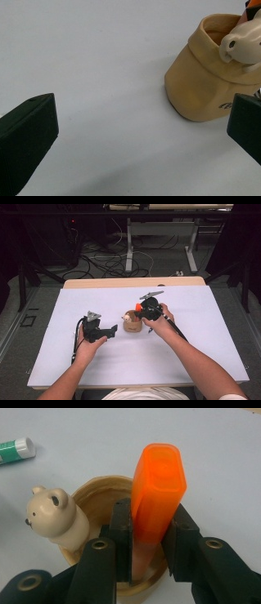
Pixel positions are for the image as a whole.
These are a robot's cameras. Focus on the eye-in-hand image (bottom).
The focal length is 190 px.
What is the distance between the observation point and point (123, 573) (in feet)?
0.26

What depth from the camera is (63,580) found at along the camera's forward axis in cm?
6.3

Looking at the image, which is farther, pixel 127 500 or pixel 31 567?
pixel 31 567

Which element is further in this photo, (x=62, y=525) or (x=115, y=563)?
(x=62, y=525)

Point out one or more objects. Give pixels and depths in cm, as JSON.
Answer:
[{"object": "orange marker", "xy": [157, 492], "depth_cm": 6.8}, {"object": "bear cup", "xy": [94, 492], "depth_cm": 13.4}]

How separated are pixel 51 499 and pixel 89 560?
4.5 centimetres

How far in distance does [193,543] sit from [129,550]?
25 millimetres

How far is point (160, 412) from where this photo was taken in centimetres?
27.2

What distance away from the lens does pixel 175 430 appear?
250 millimetres

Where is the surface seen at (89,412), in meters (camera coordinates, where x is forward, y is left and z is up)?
(0.291, 0.062, 0.143)

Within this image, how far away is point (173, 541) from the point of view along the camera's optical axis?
0.08m

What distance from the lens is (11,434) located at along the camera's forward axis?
288 millimetres

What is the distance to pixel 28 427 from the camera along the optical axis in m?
0.29

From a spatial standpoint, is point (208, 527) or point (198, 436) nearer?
point (208, 527)

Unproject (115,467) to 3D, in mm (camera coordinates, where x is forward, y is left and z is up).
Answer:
(233, 18, 47)

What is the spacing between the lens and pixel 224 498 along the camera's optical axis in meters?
0.20

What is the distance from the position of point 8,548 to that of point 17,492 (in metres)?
0.07

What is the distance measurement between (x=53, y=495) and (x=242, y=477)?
0.641 feet
